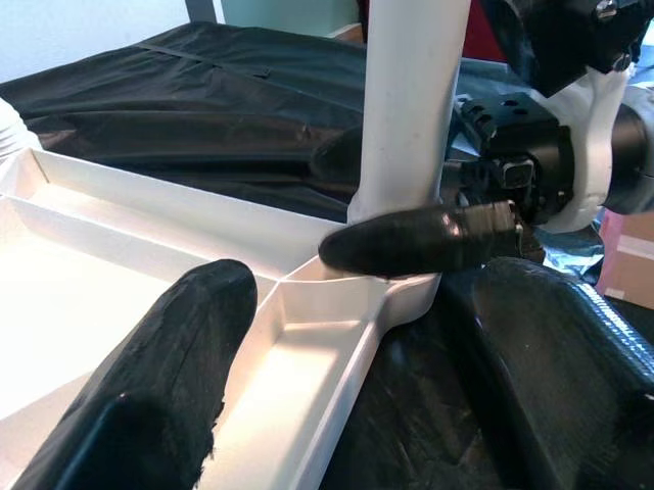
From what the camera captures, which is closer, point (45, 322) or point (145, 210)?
point (45, 322)

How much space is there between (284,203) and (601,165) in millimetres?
195

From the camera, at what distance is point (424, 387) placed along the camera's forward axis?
188 millimetres

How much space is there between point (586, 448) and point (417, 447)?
0.378ft

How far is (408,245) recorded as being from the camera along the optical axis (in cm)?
16.0

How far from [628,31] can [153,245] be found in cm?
22.4

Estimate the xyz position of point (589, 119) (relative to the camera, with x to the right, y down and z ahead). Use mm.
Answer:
(98, -49, 157)

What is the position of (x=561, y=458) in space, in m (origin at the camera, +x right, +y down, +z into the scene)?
(0.038, 0.035, 0.069)

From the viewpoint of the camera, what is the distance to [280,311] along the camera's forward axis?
0.20 metres

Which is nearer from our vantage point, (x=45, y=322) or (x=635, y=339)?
(x=635, y=339)

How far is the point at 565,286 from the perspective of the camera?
7.4 centimetres

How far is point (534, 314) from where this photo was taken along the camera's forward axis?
3.14 inches

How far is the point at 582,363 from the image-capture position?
0.218ft

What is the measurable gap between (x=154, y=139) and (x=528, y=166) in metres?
0.31

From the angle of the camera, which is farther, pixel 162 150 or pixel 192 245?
pixel 162 150

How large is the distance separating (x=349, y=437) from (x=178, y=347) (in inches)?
5.20

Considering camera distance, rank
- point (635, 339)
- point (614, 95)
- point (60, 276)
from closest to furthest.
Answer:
point (635, 339) → point (614, 95) → point (60, 276)

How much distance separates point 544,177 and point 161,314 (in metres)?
0.16

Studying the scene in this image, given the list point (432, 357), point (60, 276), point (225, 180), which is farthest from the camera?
point (225, 180)

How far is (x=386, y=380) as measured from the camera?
0.19 meters

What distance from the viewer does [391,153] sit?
0.18 metres

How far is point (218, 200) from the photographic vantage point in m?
0.24

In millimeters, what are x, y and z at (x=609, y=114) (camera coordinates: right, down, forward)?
(103, -50, 154)
